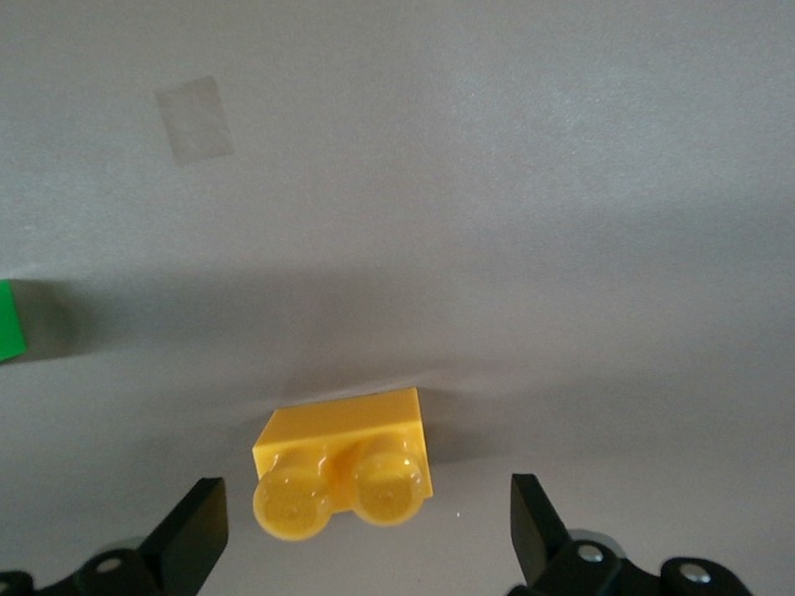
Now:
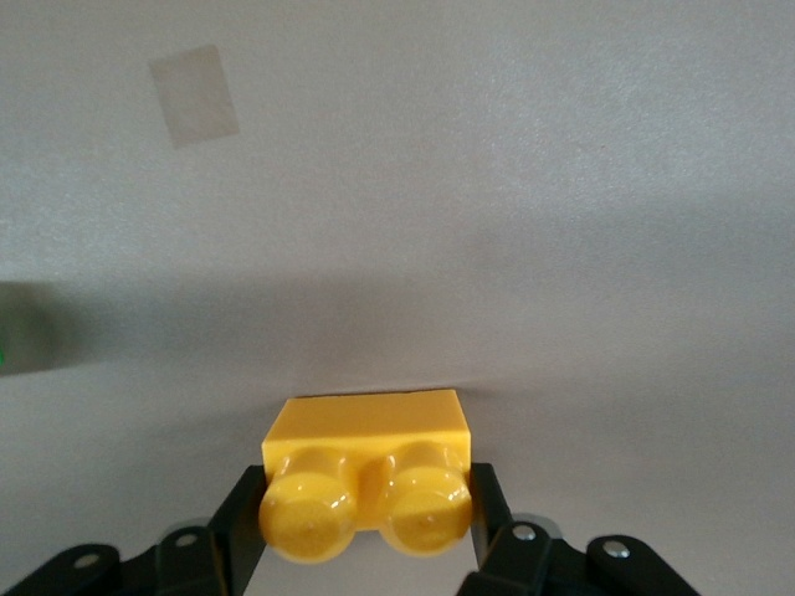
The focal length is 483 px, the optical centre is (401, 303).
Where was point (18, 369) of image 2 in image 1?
[40, 356]
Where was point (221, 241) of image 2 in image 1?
[218, 247]
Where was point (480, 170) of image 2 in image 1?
[443, 188]
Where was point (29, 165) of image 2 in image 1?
[50, 179]
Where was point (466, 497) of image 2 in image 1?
[420, 466]
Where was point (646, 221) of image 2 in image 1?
[588, 234]
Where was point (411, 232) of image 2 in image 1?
[383, 241]
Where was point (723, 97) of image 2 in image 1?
[656, 127]
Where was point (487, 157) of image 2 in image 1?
[450, 176]
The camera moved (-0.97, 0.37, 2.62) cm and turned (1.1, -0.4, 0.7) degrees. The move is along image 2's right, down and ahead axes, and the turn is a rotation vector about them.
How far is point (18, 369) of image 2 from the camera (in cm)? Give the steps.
In image 1: (40, 356)
Lens distortion: small
Corrected for the turn = (40, 356) rotated by (-1.1, 0.4, -0.7) degrees = (45, 369)
Shift in x = 45 - 18 = 27 px
Pixels from centre = 45 - 401 = -356 px
Depth = (focal length · move right - pixels from centre · move ahead) / shift = (483 · (-0.97) - (-356) · 2.62) / 27 = (-468.51 - (-932.72)) / 27 = 464.21 / 27 = 17.2 cm
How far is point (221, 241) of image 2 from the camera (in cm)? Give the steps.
In image 1: (218, 247)
Lens distortion: small
Corrected for the turn = (218, 247) rotated by (-1.1, 0.4, -0.7) degrees = (222, 259)
Shift in y = 259 - 241 = 18 px
Pixels from centre = 259 - 303 = -44 px
Depth = (focal length · move down - pixels from centre · move ahead) / shift = (483 · 0.37 - (-44) · 2.62) / 18 = (178.71 - (-115.28)) / 18 = 293.99 / 18 = 16.3 cm
